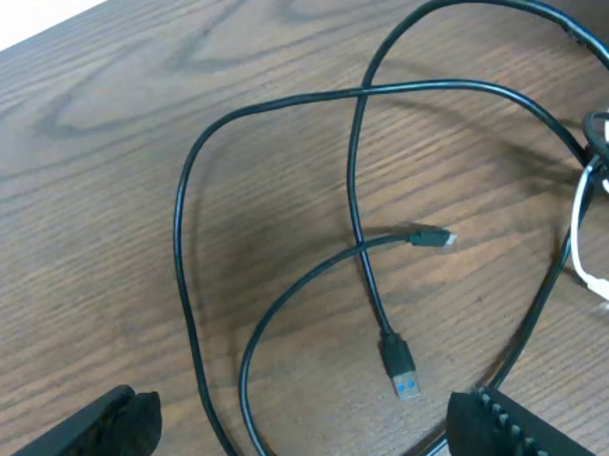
am i left of the small plug located at (393, 345)
(Y/N)
Answer: Y
Is the gripper going to be short of the small plug located at (393, 345) even after moving 10 cm in the direction it points? (Y/N)
Answer: Y
